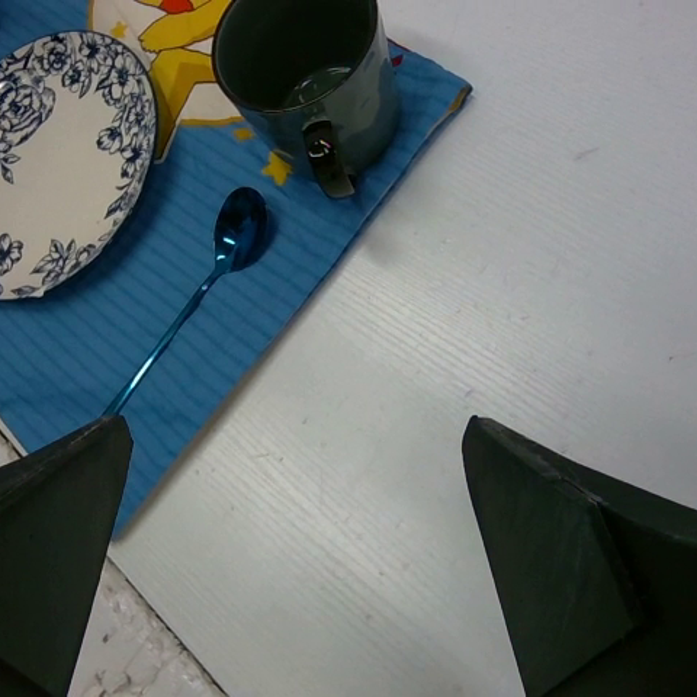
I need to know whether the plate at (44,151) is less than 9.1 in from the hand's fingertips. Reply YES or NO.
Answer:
NO.
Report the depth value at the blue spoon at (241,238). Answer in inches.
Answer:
13.7
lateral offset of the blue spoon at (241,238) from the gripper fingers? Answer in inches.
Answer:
left 1.3
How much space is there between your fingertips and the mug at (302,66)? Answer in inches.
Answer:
11.3
